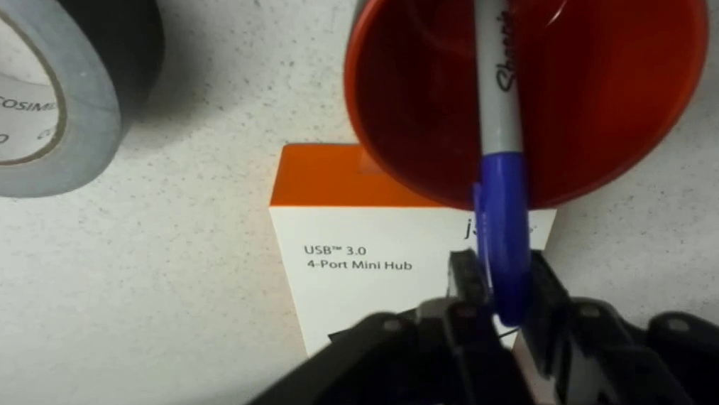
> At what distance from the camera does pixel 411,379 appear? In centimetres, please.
11.8 centimetres.
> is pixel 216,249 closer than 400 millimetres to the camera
Yep.
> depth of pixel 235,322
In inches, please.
15.1 inches.
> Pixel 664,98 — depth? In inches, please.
5.2 inches.
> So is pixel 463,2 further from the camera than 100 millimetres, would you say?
Yep.
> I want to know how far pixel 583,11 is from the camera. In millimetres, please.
176 millimetres.
